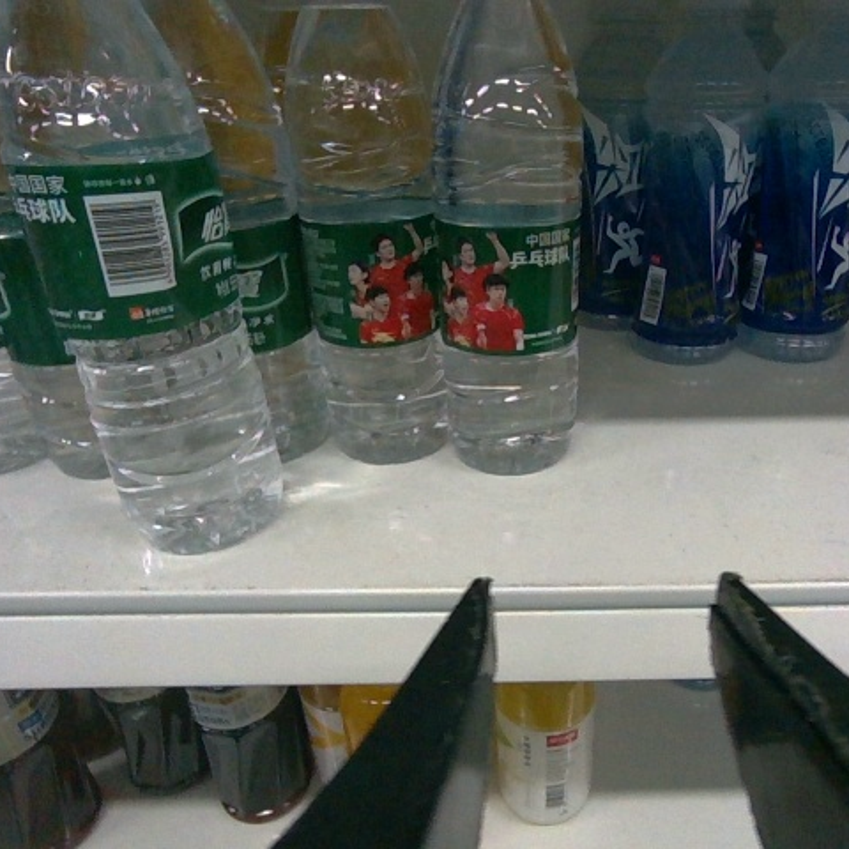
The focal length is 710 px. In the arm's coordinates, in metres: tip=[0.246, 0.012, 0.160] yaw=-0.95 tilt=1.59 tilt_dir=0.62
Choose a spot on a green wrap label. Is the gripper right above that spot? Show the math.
Green wrap label: at (130, 239)
Where the gripper would land: below the picture
Offset right in the picture ≈ -0.134 m
Offset up in the picture ≈ 0.141 m
Picture right, in the arm's axes = (cos(yaw), sin(yaw)) = (cos(-0.95), sin(-0.95)) = (0.582, -0.813)
Picture up, in the arm's axes = (-sin(yaw), cos(yaw)) = (0.813, 0.582)
Move = offset right * picture right + offset up * picture up = -0.134 * (0.582, -0.813) + 0.141 * (0.813, 0.582) = (0.037, 0.191) m
New position = tip + move = (0.246, 0.012) + (0.037, 0.191) = (0.283, 0.203) m
Length of the move = sqrt(0.037^2 + 0.191^2) = 0.195 m
Lined up (within 0.02 m)? 0.195 >= 0.02, so no
